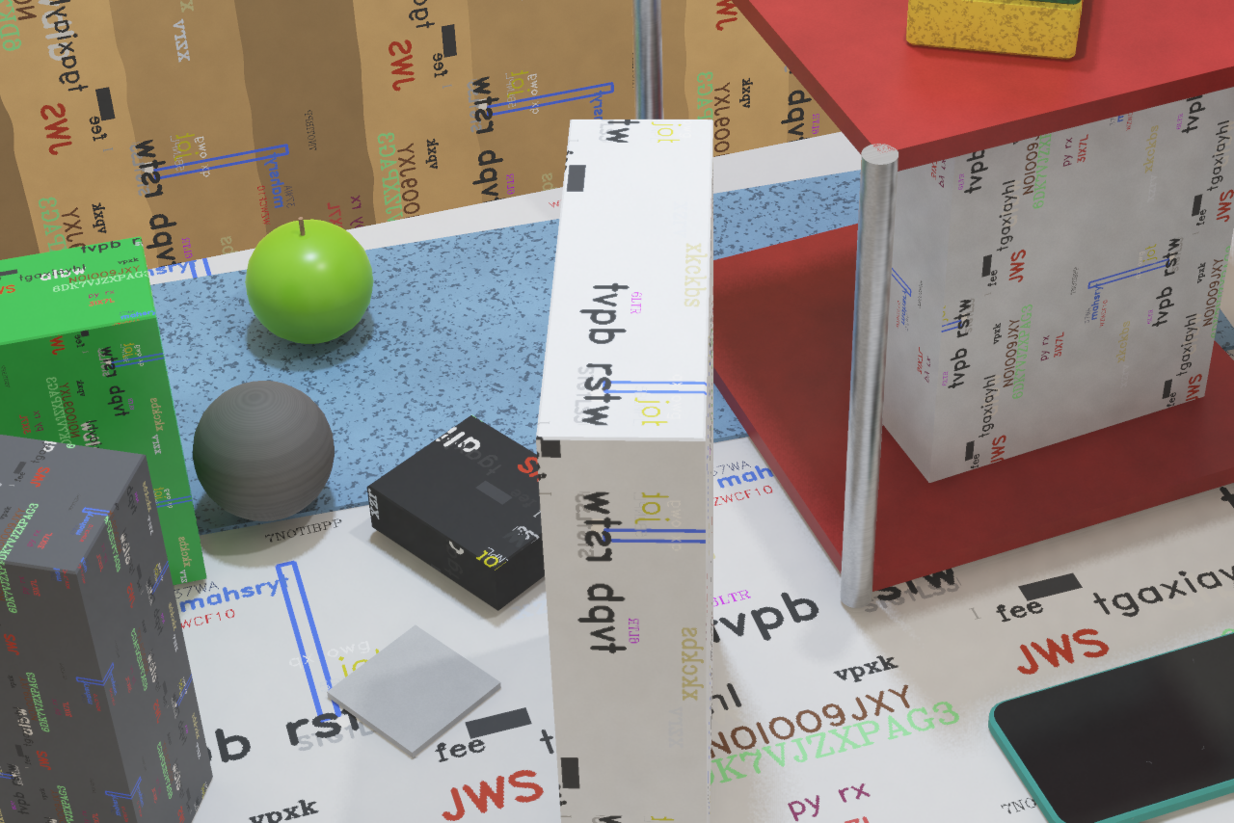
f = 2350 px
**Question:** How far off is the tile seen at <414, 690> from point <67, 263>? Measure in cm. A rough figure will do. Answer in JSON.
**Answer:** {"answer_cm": 24}

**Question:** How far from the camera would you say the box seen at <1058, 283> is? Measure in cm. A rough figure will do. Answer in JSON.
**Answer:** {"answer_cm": 107}

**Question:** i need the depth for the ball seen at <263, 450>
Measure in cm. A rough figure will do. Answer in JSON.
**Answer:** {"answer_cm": 108}

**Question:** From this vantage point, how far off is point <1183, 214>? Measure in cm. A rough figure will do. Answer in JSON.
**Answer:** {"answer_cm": 108}

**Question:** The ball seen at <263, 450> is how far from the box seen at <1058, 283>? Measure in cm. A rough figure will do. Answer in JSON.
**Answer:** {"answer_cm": 37}

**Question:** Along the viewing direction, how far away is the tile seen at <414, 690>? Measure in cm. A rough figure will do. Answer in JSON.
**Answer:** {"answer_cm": 104}

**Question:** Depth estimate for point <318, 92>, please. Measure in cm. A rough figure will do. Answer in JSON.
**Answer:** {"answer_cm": 166}

